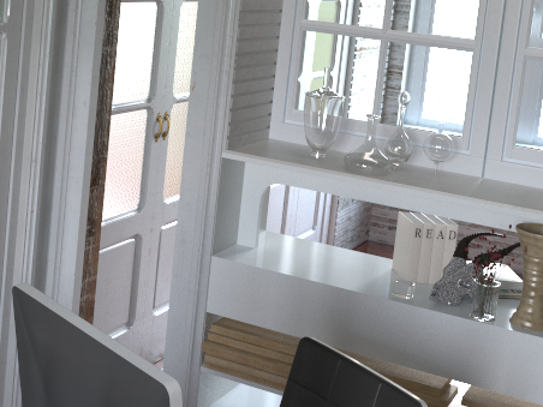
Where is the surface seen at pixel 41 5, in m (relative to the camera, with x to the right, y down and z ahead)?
(-0.76, -0.65, 3.41)

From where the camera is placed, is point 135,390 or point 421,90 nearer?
point 135,390

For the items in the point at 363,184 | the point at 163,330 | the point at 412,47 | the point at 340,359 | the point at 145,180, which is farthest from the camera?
the point at 163,330

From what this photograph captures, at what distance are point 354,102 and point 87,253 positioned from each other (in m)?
1.11

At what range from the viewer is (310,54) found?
3603 millimetres

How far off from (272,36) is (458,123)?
2.20 feet

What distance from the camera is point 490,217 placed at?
329 centimetres

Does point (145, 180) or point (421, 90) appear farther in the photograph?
point (145, 180)

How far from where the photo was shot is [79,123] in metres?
3.59

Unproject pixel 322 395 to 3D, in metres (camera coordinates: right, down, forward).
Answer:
(0.12, 0.45, 2.62)

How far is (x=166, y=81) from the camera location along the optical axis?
4.38 m

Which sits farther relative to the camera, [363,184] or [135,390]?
[363,184]

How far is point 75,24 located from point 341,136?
973mm

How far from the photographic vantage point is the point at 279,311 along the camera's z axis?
3.42m

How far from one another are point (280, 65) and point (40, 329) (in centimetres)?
197

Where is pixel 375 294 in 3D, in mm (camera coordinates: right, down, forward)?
(307, 268, 3295)

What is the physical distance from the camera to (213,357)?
11.6 ft

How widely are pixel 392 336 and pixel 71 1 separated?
150 centimetres

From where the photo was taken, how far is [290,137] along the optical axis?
3.66 metres

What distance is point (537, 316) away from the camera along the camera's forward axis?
3.16 metres

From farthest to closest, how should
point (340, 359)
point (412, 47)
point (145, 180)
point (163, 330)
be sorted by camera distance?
1. point (163, 330)
2. point (145, 180)
3. point (412, 47)
4. point (340, 359)

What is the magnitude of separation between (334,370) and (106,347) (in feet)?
3.37

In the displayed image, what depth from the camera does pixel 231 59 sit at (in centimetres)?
333
